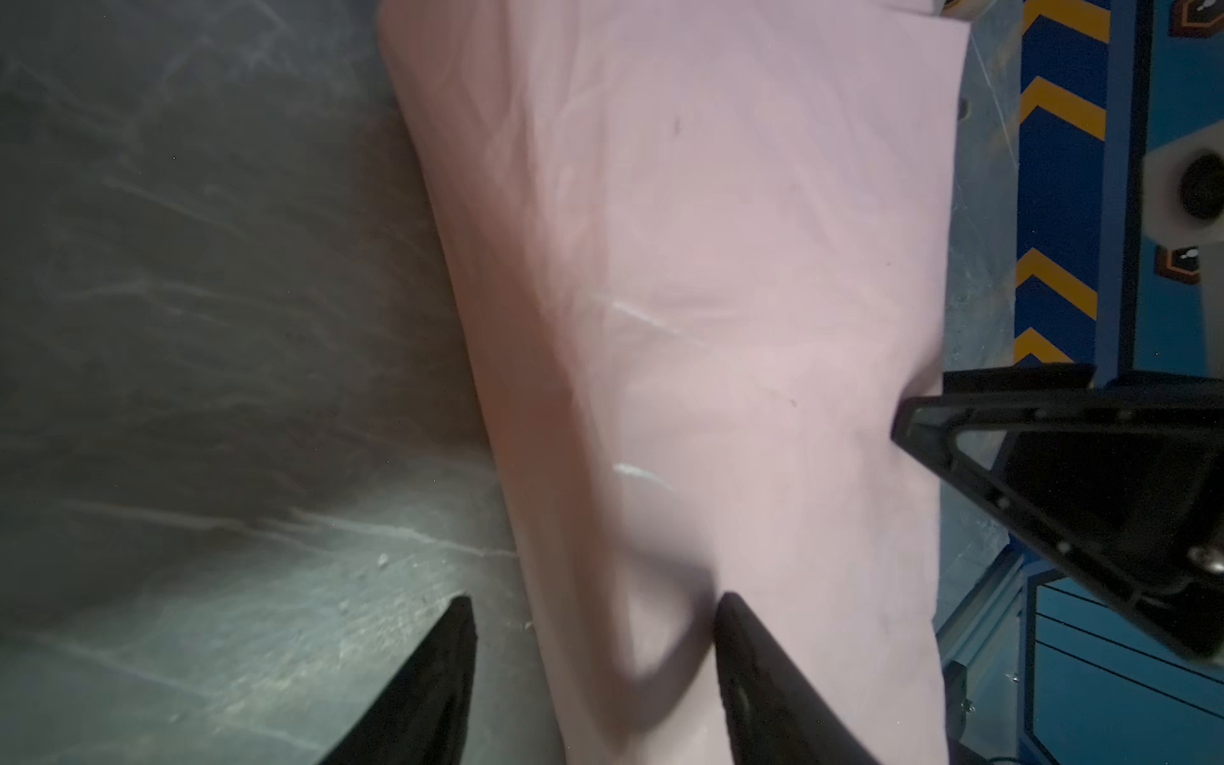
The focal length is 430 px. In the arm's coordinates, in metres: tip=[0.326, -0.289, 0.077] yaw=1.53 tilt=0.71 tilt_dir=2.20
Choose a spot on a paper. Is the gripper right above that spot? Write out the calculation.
Paper: pixel (686, 166)
Spot straight below the gripper: (593, 623)
Offset right in the image ≈ 0.008 m
Offset up in the image ≈ 0.088 m
Image right, in the arm's axes = (cos(yaw), sin(yaw)) = (cos(1.53), sin(1.53)) = (0.041, 0.999)
Image up, in the arm's axes = (-sin(yaw), cos(yaw)) = (-0.999, 0.041)
Move = offset right × image right + offset up × image up = 0.008 × (0.041, 0.999) + 0.088 × (-0.999, 0.041) = (-0.088, 0.012) m
Goal = tip + move = (0.326, -0.289) + (-0.088, 0.012) = (0.238, -0.277) m
Distance to move = √((-0.088)² + 0.012²) = 0.089 m
Lined up (within 0.02 m)? 0.089 ≥ 0.02, so no
